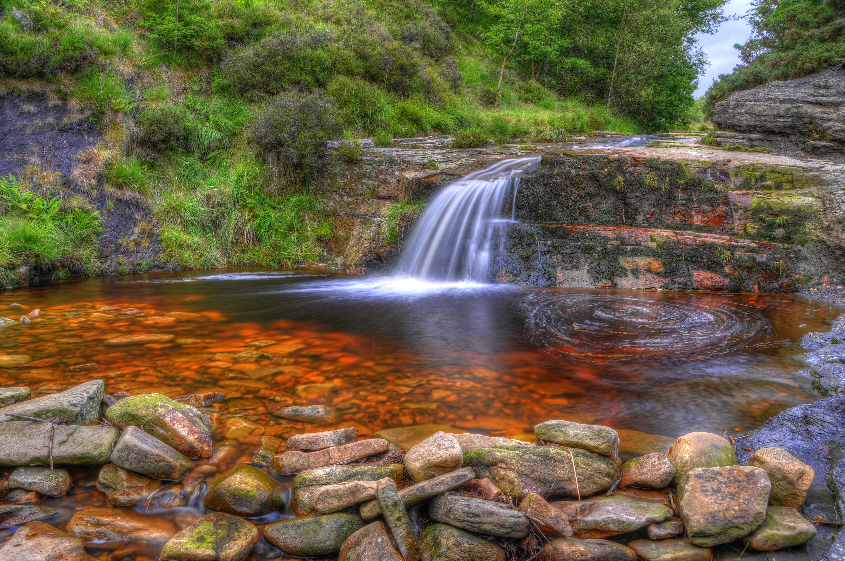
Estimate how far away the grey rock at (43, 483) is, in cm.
183.2
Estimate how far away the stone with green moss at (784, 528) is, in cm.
156.3
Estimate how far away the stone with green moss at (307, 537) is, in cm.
168.2
